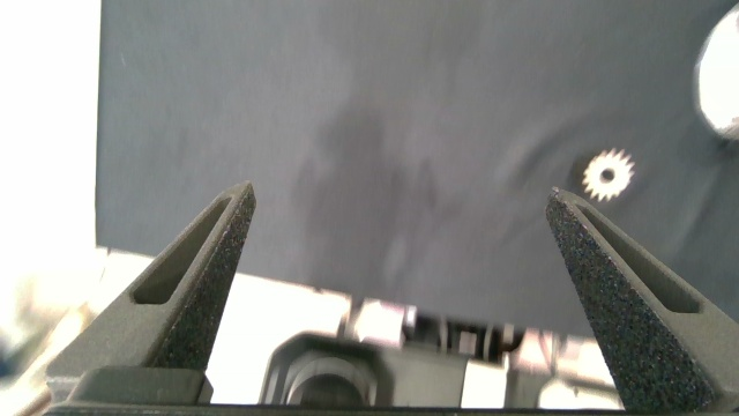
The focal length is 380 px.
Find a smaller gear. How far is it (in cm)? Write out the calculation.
Position in the image: (606, 178)
Opposite edges: (592, 158), (623, 189)
Size in pixels = √((623 − 592)² + (189 − 158)²) = 44 px
Physical size ≈ 4.1 cm
Depth = focal length × physical size / size in pixels = 380 × 4.1 / 44 = 35.4 cm
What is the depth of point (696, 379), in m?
0.066
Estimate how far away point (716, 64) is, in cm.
33.1
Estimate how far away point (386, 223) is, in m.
0.369
